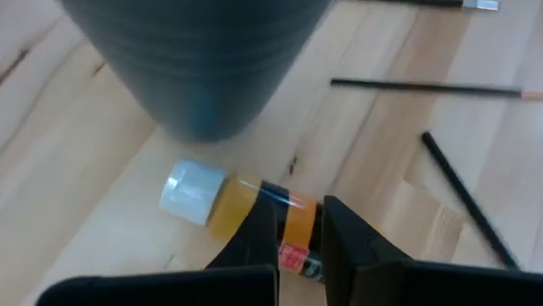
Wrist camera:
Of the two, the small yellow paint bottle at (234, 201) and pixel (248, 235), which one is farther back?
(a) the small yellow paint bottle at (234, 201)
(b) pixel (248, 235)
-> (a)
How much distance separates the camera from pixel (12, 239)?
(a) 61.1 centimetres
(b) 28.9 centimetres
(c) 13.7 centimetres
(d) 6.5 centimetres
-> (c)
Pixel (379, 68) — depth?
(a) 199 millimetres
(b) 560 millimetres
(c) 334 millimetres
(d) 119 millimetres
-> (a)
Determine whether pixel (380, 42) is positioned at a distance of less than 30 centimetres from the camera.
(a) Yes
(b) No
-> (a)
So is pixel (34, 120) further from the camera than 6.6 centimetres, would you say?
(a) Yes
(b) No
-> (a)
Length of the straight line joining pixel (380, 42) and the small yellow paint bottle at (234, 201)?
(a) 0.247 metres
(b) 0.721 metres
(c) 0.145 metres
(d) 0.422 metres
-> (c)
